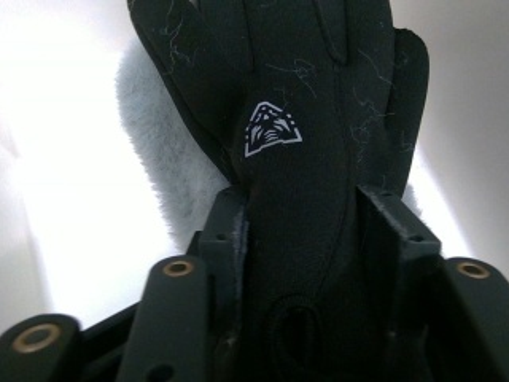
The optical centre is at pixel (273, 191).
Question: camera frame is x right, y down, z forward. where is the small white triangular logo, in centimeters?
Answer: [-0.1, -1.9, 10.4]

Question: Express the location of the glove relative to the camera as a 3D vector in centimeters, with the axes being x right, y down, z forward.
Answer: [0.7, -3.0, 10.9]

